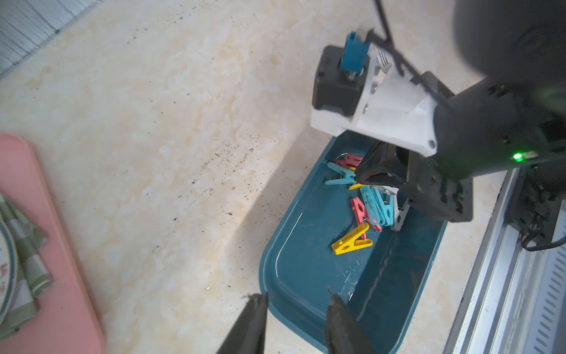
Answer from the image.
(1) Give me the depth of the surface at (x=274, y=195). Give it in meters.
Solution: Roughly 0.279 meters from the viewpoint.
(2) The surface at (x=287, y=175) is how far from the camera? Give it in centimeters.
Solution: It's 28.7 centimeters away.
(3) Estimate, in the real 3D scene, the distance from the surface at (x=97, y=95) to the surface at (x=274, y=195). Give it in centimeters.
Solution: Somewhere around 28.8 centimeters.
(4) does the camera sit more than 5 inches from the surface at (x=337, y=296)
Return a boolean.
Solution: true
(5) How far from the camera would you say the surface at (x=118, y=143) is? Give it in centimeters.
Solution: 27.2 centimeters.
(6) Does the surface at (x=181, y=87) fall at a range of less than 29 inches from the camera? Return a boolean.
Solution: true
